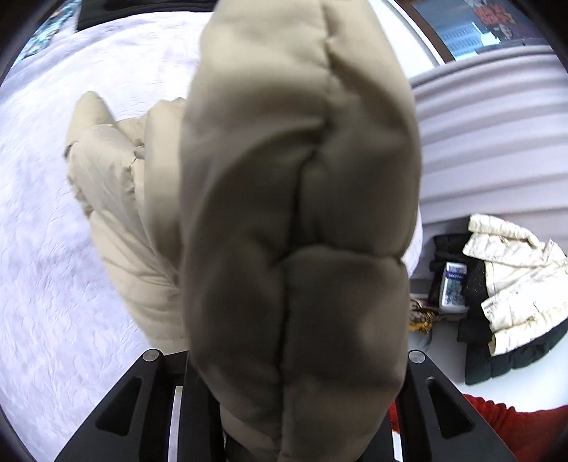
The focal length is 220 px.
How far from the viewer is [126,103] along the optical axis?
22.4 cm

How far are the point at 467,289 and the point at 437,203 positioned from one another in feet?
1.662

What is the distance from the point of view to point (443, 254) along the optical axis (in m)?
0.950

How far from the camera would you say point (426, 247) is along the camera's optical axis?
1165mm

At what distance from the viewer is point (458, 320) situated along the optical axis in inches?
35.53

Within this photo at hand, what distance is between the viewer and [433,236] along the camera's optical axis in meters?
1.123

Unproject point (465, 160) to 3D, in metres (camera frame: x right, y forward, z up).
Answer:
(0.866, 0.742, 0.391)

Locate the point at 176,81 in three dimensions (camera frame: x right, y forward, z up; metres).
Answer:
(-0.189, 0.270, 0.277)

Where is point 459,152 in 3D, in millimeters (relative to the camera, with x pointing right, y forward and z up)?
(836, 749, 427)

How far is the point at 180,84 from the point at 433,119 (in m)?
1.071

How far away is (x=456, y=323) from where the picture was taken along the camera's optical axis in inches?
36.20

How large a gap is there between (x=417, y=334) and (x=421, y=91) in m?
1.292

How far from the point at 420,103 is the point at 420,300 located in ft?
3.576

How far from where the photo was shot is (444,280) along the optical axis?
880 mm

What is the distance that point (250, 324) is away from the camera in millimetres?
58

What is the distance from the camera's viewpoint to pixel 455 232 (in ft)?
3.278
